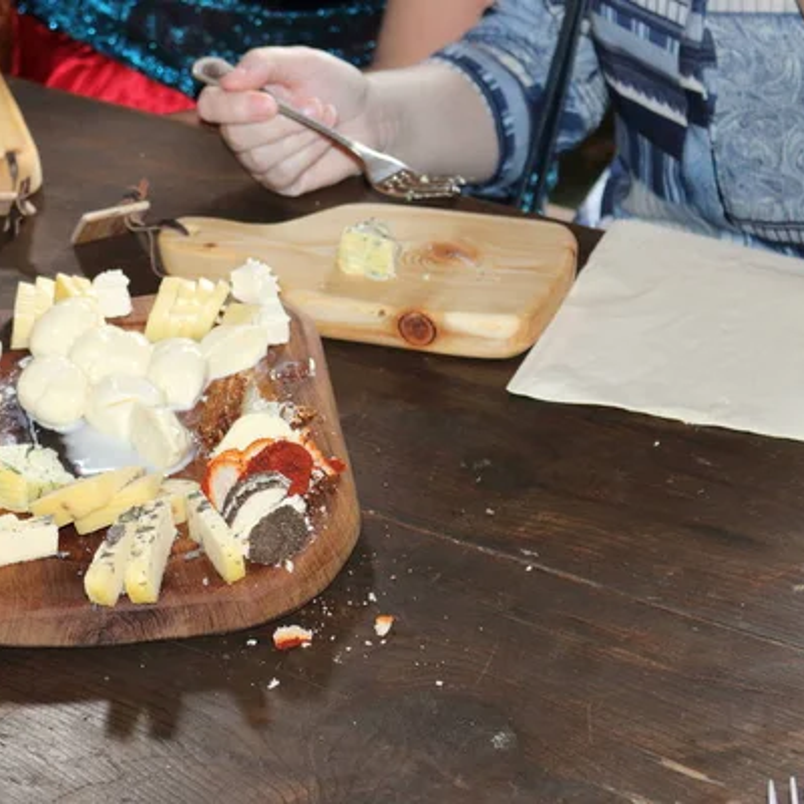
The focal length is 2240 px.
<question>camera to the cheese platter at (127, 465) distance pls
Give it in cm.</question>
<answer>127.9 cm</answer>
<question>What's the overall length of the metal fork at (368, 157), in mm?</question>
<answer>199 mm</answer>
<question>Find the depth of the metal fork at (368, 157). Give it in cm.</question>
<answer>155.7 cm</answer>
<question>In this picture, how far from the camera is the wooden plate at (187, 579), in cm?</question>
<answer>119.7 cm</answer>
